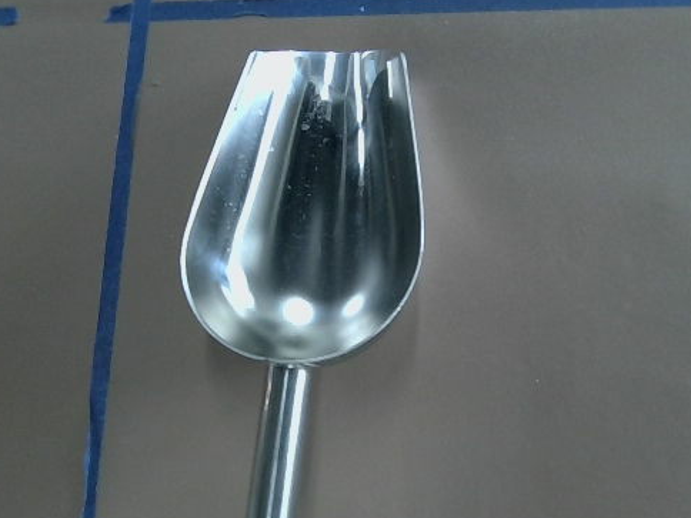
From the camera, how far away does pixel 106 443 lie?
315 millimetres

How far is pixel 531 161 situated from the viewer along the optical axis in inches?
11.34

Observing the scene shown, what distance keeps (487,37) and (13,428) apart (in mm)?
295

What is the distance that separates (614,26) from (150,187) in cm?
22.5

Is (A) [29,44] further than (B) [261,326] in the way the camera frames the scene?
Yes

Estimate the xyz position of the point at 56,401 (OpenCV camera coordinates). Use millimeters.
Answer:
(-143, 71, 324)

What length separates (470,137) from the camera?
0.295m

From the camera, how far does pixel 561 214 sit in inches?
11.14

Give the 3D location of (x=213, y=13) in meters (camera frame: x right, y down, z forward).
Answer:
(-0.065, -0.120, 0.330)

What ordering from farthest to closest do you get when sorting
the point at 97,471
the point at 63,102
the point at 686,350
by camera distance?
the point at 63,102 → the point at 97,471 → the point at 686,350

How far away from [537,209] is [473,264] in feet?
0.119

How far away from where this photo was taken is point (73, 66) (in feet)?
1.127

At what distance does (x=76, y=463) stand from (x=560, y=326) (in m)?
0.236

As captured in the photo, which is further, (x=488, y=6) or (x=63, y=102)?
(x=63, y=102)

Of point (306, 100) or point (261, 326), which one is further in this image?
point (306, 100)

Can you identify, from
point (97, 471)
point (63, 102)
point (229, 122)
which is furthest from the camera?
point (63, 102)

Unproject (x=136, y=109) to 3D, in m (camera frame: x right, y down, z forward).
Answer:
(-0.104, -0.075, 0.333)

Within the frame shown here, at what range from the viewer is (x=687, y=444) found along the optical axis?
0.262m

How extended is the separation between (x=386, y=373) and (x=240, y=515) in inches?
3.70

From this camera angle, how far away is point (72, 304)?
12.91 inches

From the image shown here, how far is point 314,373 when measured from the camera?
297 mm

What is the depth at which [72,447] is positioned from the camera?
319 millimetres
